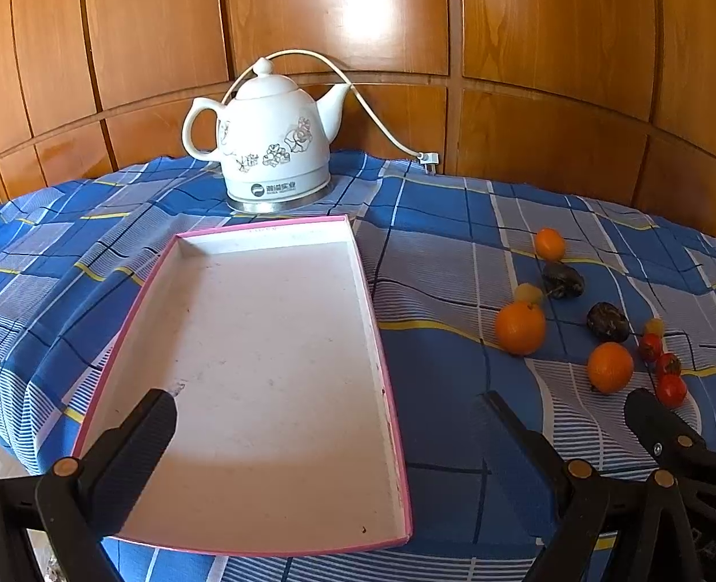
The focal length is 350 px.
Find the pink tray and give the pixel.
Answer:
(268,348)

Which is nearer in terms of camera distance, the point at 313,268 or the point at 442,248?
the point at 313,268

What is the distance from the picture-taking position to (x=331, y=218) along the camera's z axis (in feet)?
1.156

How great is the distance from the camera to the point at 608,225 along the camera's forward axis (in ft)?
1.413

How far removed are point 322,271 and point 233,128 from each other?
22.6 centimetres

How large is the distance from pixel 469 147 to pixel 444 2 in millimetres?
251

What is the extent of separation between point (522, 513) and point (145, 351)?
0.888 ft

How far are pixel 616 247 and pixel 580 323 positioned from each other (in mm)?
203

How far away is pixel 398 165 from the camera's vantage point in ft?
1.831

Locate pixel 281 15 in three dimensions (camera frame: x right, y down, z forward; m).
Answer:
(-0.114, -0.457, 0.439)

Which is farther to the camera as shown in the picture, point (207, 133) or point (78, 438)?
point (207, 133)

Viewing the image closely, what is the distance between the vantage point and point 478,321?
0.913ft

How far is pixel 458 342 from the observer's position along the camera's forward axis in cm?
24.7

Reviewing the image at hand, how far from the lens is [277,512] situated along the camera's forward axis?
15.6cm

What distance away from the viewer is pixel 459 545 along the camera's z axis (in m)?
0.144

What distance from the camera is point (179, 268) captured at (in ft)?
1.080

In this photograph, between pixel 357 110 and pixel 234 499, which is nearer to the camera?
pixel 234 499

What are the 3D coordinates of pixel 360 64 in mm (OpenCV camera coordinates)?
(12, -363, 481)
